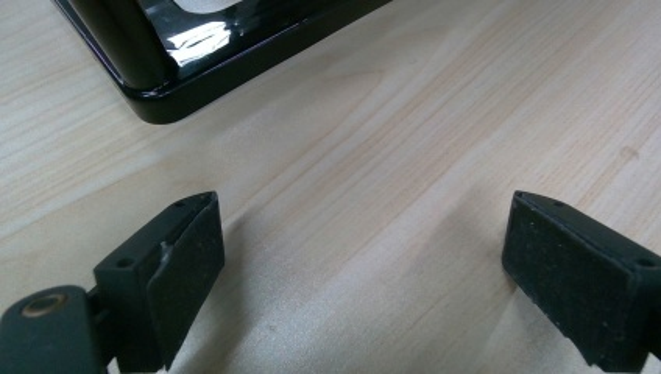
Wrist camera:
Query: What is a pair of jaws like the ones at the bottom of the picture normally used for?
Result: They are used to grip objects so they can be picked up and moved.
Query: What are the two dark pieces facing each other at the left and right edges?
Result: They are the jaws of the gripper that the camera is mounted on.
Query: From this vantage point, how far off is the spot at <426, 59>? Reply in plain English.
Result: About 14cm.
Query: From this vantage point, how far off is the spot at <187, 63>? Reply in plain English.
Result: Roughly 12cm from the viewpoint.
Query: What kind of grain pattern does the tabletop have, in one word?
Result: Wood
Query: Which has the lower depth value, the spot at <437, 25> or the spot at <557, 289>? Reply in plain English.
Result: The spot at <557, 289>, it seems.
